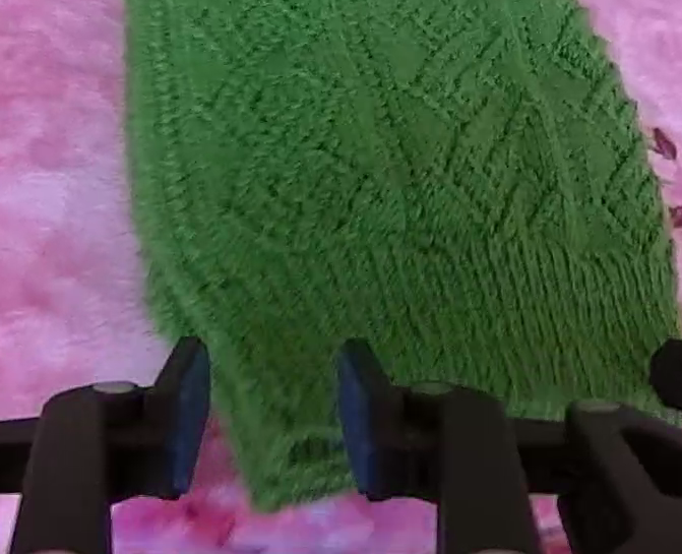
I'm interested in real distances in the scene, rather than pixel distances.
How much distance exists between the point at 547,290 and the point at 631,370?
0.038 m

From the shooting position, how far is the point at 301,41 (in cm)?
24.5

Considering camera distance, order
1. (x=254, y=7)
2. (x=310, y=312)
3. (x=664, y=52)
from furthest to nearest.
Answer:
(x=664, y=52), (x=254, y=7), (x=310, y=312)

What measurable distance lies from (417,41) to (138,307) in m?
0.131

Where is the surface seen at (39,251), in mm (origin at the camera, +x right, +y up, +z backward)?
(-97, 7, -233)

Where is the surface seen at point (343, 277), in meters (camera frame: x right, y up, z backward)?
(0.001, 0.000, -0.207)

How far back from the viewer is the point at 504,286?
216 mm

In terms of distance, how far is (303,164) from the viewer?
220 mm

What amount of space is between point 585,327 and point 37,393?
0.165m

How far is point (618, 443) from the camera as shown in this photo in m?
0.088

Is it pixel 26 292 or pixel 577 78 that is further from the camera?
pixel 577 78

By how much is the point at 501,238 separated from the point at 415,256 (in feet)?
0.092

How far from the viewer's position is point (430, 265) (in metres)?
0.214

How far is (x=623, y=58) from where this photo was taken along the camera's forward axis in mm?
387

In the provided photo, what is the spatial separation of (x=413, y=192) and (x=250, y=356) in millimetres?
67

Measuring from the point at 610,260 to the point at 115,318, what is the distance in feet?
0.520

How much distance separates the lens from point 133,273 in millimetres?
239

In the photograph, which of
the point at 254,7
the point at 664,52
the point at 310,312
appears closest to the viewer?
the point at 310,312

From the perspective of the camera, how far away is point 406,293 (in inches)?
8.24

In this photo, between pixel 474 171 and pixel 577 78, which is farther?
pixel 577 78

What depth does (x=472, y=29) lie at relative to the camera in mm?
269

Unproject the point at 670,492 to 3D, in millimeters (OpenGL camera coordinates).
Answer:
(41, -27, -85)

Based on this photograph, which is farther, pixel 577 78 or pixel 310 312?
pixel 577 78
